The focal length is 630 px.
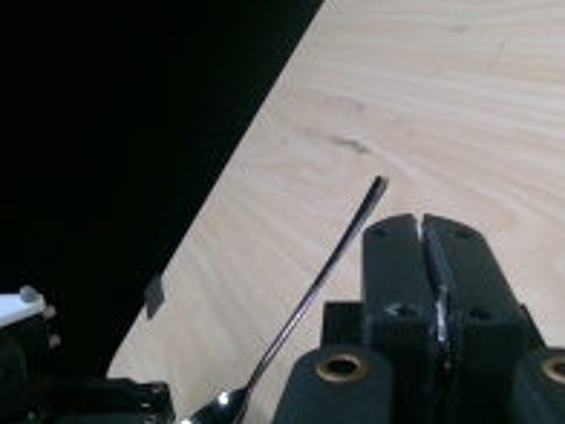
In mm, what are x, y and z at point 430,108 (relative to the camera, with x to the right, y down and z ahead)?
(77, -54, 317)

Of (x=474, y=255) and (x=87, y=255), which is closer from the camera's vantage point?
(x=474, y=255)

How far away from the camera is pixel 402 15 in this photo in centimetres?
39.5

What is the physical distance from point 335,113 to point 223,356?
0.169 metres

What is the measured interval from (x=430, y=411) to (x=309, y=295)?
25.2cm

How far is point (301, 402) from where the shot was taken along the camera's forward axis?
64mm

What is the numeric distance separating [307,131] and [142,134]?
2.431 feet

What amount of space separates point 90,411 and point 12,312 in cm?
6.1

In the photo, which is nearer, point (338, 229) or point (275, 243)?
point (338, 229)

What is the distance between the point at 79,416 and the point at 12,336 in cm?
4.8

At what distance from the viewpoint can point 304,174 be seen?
1.336ft

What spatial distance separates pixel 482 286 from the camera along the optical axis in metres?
0.082

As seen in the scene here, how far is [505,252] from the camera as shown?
22.8 centimetres

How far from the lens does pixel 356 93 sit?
15.64 inches

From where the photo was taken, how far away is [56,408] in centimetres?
29.8

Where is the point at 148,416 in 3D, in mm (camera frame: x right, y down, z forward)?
(-60, 94, 295)

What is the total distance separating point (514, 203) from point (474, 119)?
0.062 meters

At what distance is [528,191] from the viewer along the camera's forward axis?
23.3 cm

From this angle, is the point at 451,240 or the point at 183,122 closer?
the point at 451,240

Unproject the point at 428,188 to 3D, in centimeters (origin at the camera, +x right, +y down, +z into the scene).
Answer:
(6.9, -1.1, 28.8)

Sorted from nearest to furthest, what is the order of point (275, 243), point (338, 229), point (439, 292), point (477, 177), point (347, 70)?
point (439, 292), point (477, 177), point (338, 229), point (275, 243), point (347, 70)

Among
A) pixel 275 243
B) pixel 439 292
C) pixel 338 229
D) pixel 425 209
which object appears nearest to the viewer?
pixel 439 292

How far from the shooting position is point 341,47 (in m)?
0.453
